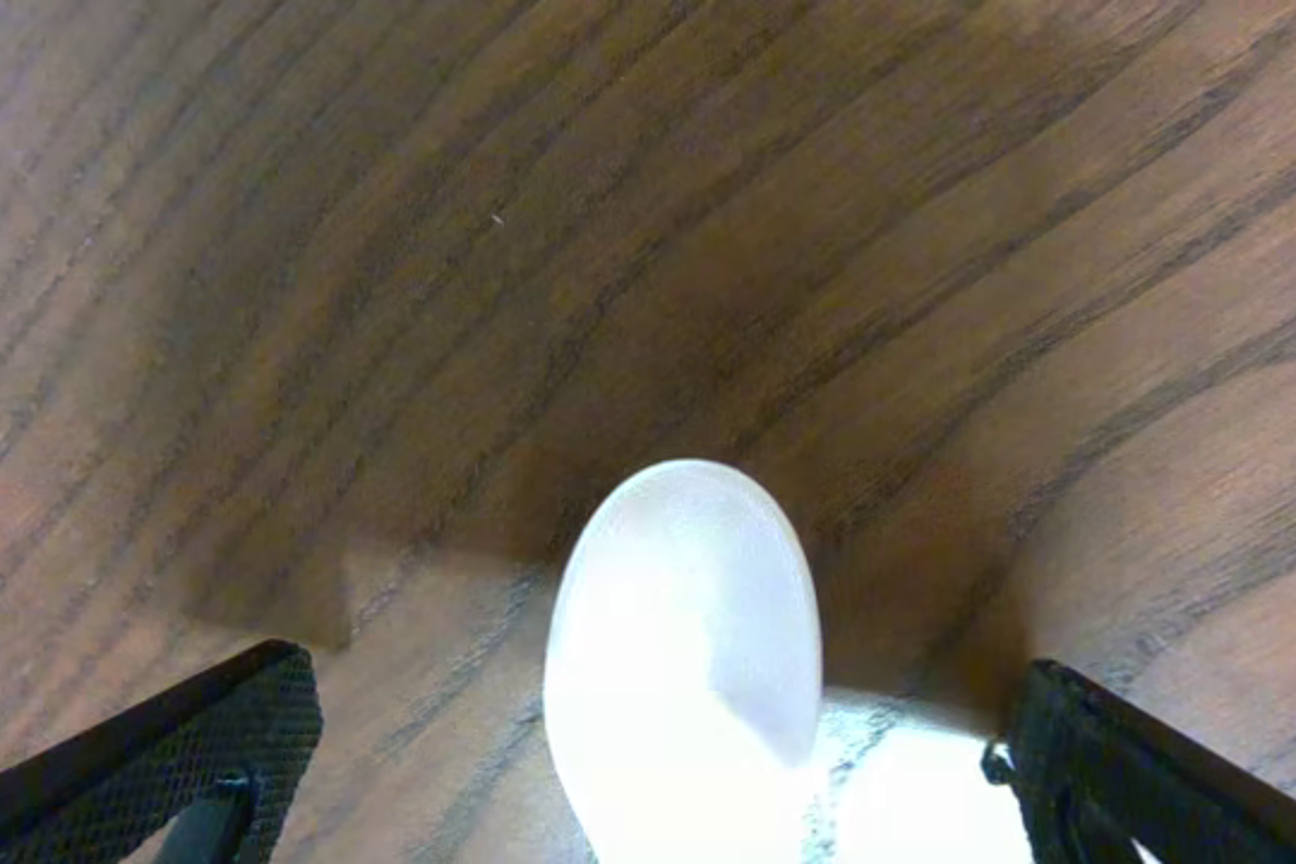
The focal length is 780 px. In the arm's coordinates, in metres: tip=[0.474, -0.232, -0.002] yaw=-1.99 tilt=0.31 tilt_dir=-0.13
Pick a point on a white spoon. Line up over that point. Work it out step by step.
White spoon: pixel (687, 637)
Spot straight below the gripper: (654, 709)
Error right in the image: about 0.004 m
Error up in the image: about 0.009 m
Image right, in the arm's axes = (cos(yaw), sin(yaw)) = (cos(-1.99), sin(-1.99)) = (-0.407, -0.913)
Image up, in the arm's axes = (-sin(yaw), cos(yaw)) = (0.913, -0.407)
Move = error right * image right + error up * image up = 0.004 * (-0.407, -0.913) + 0.009 * (0.913, -0.407) = (0.007, -0.007) m
Goal = tip + move = (0.474, -0.232) + (0.007, -0.007) = (0.481, -0.239) m
Length of the move = sqrt(0.007^2 + (-0.007)^2) = 0.010 m
Lined up before the move (within 0.02 m)? 0.010 < 0.02, so yes
